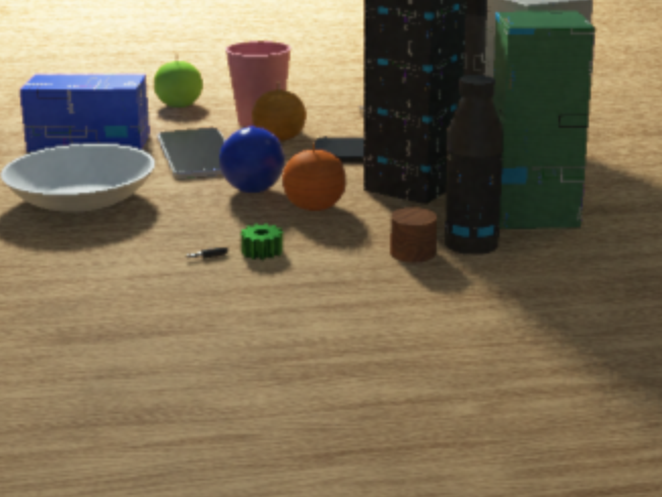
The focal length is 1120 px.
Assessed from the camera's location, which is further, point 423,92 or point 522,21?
point 423,92

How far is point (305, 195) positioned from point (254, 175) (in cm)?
6.8

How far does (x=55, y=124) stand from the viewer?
1.252m

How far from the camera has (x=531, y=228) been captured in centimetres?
104.3

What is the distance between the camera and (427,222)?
968mm

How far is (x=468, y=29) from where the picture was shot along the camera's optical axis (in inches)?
48.27

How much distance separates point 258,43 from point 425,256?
1.618 feet

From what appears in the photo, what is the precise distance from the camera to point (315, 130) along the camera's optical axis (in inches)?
52.33

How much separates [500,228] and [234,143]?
0.276 m

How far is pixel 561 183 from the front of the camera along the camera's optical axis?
1026mm

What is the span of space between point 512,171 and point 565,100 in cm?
8.1

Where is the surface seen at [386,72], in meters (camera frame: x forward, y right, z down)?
(1.076, 0.054, -0.171)

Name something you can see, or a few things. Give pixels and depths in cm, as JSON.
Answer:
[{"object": "bowl", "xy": [78, 175], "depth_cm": 116.6}, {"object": "gear", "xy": [262, 242], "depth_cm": 97.9}, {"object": "box", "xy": [543, 116], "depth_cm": 99.9}]

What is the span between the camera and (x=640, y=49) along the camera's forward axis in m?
1.693

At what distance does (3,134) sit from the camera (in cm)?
132.6

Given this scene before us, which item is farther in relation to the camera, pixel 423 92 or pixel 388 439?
pixel 423 92

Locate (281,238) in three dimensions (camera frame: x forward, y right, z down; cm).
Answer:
(99.5, -4.4, -0.9)
